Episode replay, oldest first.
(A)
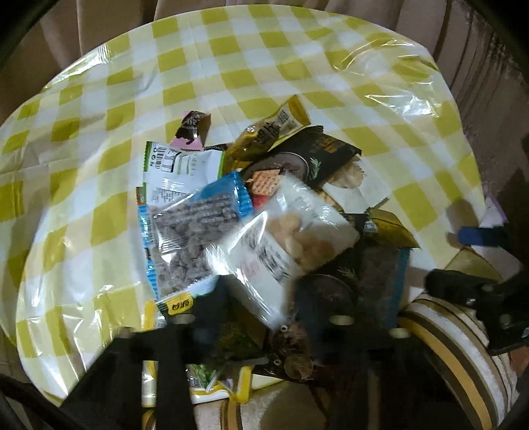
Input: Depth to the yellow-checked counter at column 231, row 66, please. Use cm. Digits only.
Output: 30.4
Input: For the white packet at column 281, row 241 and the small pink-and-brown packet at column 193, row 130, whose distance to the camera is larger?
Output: small pink-and-brown packet
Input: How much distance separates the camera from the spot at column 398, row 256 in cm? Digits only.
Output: 14.8
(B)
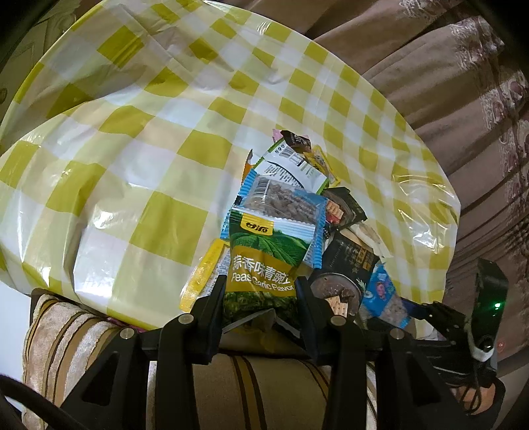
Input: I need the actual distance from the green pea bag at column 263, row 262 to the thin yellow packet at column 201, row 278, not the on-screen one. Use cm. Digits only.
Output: 7.6
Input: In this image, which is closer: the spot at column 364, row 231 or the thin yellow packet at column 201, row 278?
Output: thin yellow packet at column 201, row 278
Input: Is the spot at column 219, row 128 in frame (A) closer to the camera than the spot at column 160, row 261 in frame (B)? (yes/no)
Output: no
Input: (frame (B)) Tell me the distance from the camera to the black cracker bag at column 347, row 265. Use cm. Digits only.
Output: 19.7
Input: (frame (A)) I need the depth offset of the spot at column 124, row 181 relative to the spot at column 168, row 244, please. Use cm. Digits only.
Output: 6.8
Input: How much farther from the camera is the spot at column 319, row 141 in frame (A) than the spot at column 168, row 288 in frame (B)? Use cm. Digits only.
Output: 2.7
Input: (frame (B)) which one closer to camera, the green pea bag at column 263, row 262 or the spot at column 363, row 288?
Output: green pea bag at column 263, row 262
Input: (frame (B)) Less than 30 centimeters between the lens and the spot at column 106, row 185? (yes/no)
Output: yes
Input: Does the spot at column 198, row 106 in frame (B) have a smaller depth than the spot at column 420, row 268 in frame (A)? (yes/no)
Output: no
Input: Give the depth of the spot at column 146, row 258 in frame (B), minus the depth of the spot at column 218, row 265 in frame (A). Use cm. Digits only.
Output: 2.4
